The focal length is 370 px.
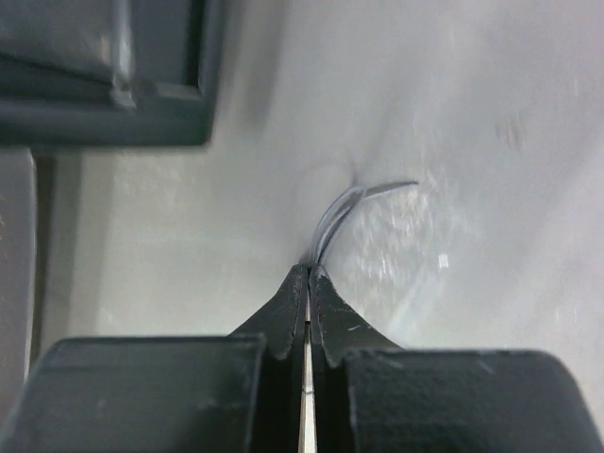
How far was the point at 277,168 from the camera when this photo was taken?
137 millimetres

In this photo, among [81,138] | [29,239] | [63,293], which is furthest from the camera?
[63,293]

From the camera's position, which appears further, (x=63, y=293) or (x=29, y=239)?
(x=63, y=293)

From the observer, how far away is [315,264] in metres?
0.148

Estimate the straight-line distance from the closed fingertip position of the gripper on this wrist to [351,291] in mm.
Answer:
22

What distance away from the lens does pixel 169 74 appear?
91mm

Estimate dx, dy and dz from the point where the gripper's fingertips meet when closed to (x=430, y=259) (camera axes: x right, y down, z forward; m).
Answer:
(0.051, -0.006, 0.004)

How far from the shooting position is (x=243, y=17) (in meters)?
0.119

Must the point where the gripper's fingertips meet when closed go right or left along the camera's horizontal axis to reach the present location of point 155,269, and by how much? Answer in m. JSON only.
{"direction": "left", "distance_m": 0.063}

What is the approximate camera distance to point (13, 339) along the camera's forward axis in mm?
135

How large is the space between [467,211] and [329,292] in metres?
0.072

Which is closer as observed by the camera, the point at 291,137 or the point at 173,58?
the point at 173,58

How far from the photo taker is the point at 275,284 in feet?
0.508

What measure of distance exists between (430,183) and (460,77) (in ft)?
0.126

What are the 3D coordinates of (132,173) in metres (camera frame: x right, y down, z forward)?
(-0.064, -0.020, 0.135)

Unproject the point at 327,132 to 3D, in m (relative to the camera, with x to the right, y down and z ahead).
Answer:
(0.007, -0.034, 0.133)

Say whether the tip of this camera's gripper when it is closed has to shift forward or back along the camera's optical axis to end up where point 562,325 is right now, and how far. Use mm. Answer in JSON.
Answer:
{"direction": "forward", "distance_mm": 20}

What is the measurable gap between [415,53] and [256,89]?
0.056 meters

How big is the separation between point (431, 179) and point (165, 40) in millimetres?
102

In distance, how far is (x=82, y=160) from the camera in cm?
13.3

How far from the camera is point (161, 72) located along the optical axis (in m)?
0.089

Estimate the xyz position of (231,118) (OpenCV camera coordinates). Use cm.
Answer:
(-2.7, -3.8, 13.0)

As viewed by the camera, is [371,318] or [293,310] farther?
[371,318]

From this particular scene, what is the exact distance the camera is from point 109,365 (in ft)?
0.108

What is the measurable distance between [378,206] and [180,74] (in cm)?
8.5

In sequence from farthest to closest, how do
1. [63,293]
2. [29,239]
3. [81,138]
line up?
[63,293] → [29,239] → [81,138]

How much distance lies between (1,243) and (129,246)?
4.0 cm
